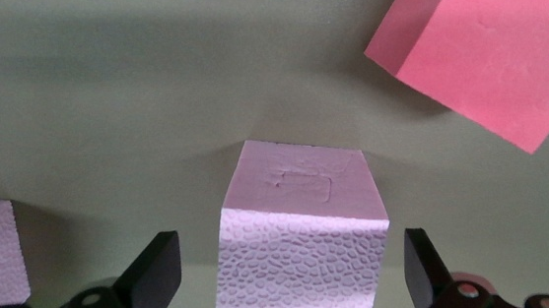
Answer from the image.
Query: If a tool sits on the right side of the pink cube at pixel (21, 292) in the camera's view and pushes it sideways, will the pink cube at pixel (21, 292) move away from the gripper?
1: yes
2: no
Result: 1
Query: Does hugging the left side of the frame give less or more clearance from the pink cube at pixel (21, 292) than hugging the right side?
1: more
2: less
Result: 2
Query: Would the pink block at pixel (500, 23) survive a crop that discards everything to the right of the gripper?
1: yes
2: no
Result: 2
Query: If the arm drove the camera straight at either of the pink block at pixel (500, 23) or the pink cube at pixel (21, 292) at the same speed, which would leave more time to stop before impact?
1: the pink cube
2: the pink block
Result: 1
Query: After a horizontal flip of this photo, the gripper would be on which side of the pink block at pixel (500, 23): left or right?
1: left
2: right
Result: 2
